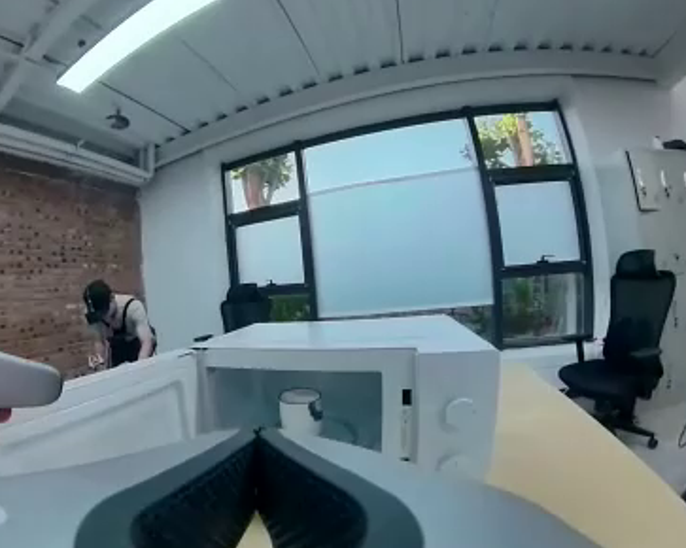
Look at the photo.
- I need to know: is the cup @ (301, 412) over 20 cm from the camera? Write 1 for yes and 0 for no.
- 1
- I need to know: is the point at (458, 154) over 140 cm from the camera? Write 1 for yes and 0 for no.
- 1
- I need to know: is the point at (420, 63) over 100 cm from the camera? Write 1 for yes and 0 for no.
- 1
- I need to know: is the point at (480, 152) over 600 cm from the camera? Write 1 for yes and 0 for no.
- 0
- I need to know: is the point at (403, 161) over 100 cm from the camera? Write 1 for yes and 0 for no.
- 1
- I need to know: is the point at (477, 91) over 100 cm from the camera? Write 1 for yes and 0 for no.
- 1
